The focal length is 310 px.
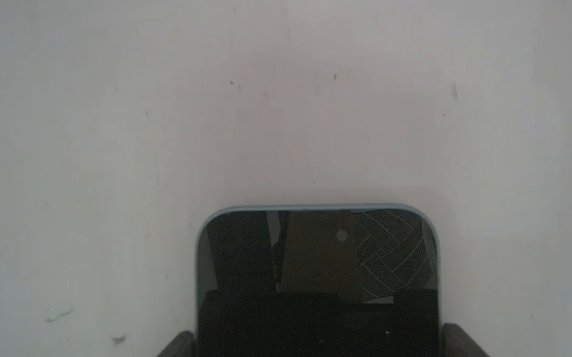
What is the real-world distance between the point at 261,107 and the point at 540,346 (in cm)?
11.3

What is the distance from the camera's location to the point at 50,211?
102mm

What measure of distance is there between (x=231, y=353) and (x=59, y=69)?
10.1cm

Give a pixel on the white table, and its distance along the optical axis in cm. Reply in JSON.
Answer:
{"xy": [30, 81], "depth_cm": 10.4}

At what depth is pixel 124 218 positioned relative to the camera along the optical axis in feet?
0.33

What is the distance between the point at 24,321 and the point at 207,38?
103 millimetres

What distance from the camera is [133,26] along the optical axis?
10.3cm

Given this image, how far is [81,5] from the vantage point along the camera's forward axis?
0.343 ft

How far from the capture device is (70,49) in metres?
0.10

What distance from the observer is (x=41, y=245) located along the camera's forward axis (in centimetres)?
10.2

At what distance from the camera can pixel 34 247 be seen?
10.2cm

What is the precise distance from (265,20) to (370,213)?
0.07 metres

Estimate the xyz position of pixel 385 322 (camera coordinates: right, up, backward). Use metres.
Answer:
(0.028, -0.038, -0.084)

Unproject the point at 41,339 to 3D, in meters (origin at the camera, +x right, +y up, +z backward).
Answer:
(-0.077, -0.048, -0.100)

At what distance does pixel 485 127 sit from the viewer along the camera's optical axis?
9.5cm
